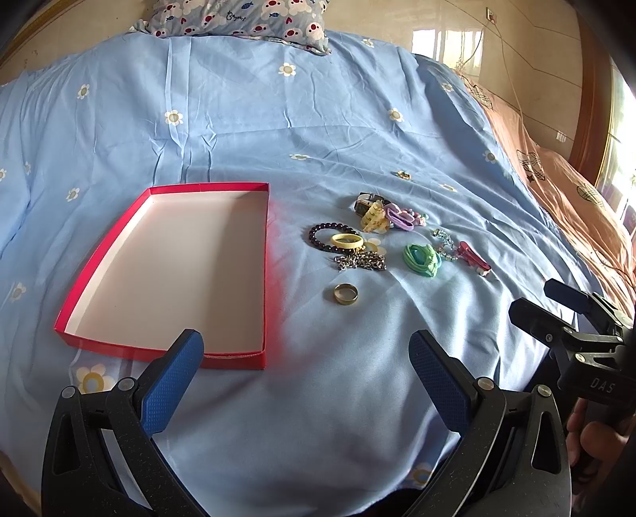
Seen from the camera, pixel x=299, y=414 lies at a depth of 13.7 cm.
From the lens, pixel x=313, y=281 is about 24.0 cm away.
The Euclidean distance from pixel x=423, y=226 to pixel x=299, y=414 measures 30.9 cm.
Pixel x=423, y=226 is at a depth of 33.5 cm.
